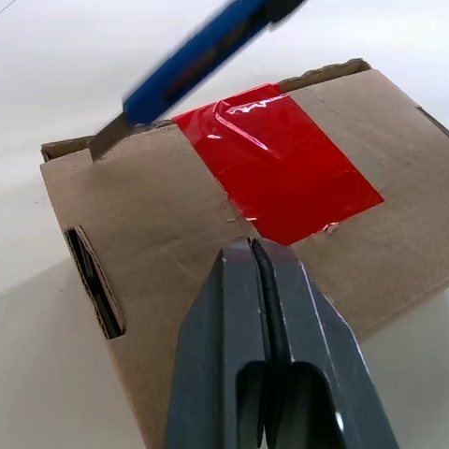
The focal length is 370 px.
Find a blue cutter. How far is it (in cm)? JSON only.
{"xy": [195, 66], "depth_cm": 10.9}
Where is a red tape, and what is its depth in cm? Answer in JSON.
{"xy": [280, 173], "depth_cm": 13.1}
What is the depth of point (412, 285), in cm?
10.9
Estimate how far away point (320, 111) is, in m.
0.152
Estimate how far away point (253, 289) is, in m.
0.069
